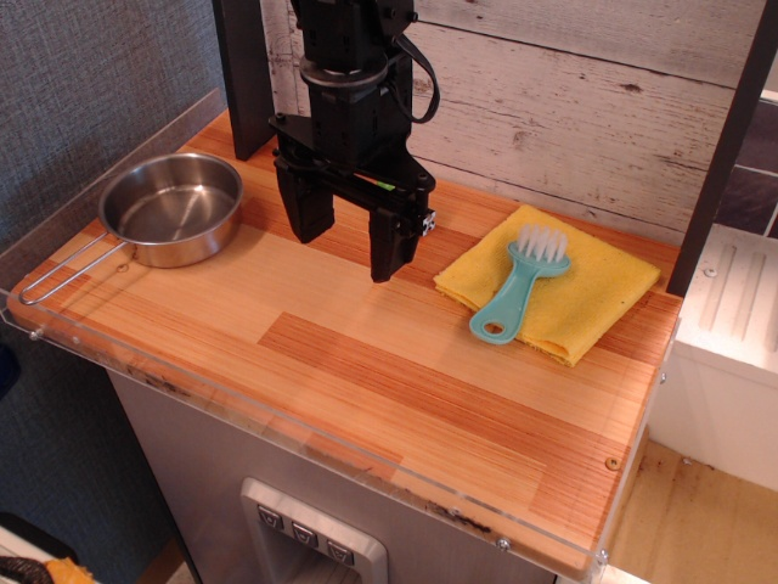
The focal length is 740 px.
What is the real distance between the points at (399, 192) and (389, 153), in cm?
2.1
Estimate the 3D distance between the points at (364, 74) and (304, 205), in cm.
9.7
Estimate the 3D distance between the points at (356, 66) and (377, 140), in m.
0.045
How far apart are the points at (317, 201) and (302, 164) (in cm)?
2.8
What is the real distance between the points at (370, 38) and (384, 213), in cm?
7.9
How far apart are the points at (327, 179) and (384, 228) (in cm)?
4.7
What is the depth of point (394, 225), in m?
0.352
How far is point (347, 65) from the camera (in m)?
0.321
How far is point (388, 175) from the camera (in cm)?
34.4
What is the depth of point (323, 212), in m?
0.417
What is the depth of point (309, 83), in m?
0.327
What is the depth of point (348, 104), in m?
0.330
